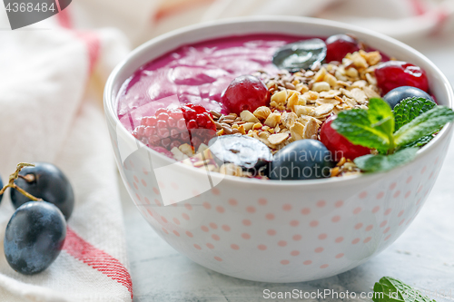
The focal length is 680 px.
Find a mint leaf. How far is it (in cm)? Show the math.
Position in the image: (385, 160)
Endpoints: (357, 165), (415, 154)
Apparent size = √((415 − 357)² + (165 − 154)²) = 59 px
Real size ≈ 1.8 cm
Distance from the camera = focal length × real size / apparent size = 680 × 1.8 / 59 = 20.7 cm
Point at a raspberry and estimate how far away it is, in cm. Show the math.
Position in the image: (176, 128)
Endpoints: (133, 134), (213, 122)
Apparent size = √((213 − 133)² + (134 − 122)²) = 81 px
Real size ≈ 2.8 cm
Distance from the camera = focal length × real size / apparent size = 680 × 2.8 / 81 = 23.5 cm
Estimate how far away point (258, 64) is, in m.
0.293
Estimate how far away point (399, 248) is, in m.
0.270
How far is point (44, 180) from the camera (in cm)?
27.3
